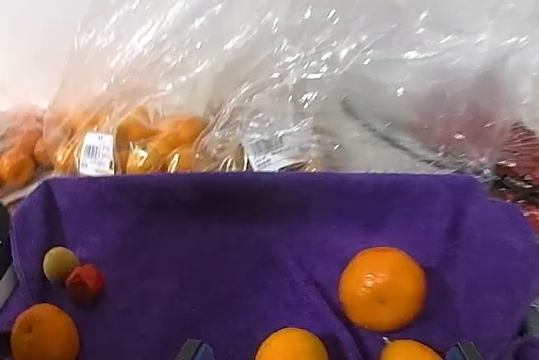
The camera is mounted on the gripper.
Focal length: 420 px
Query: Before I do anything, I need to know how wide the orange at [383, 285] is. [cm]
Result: 4.3
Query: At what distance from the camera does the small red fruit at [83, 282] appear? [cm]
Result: 21.5
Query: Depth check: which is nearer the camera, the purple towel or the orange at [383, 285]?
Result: orange
